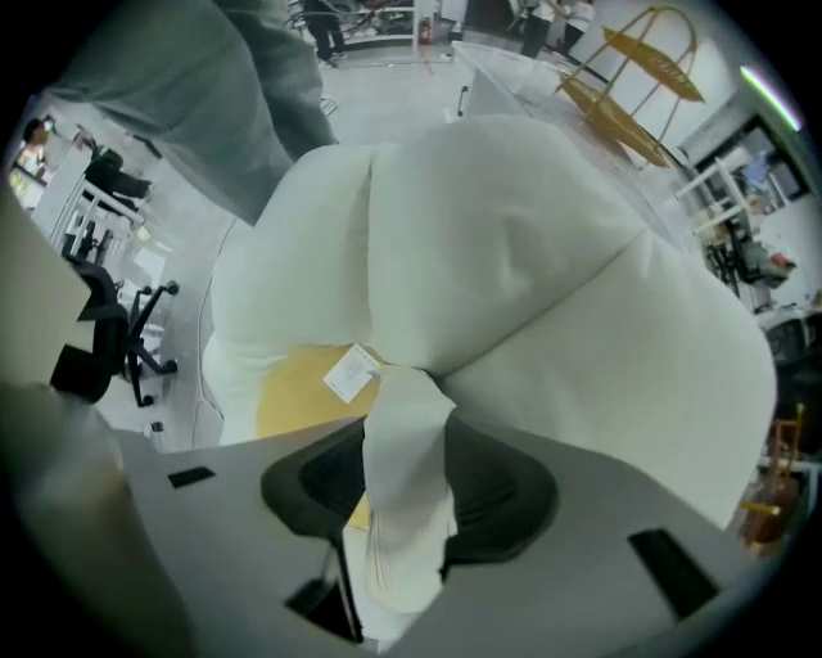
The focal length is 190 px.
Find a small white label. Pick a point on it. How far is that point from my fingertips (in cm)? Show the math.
Where the fingertips would meet: pixel (400, 414), depth ~ 10.7 cm
Small white label: pixel (347, 375), depth ~ 33.4 cm
Ahead = object depth - fingertip depth = 33.4 - 10.7 = 22.7 cm
Right of the fingertips ~ -11.0 cm
Down from the fingertips ~ 4.3 cm
Straight-line distance = sqrt(ahead**2 + right**2 + down**2) = sqrt(22.7**2 + (-11.0)**2 + 4.3**2) = 25.6 cm
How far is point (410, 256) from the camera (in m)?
0.18
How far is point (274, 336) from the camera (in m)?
0.29
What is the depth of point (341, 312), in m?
0.28
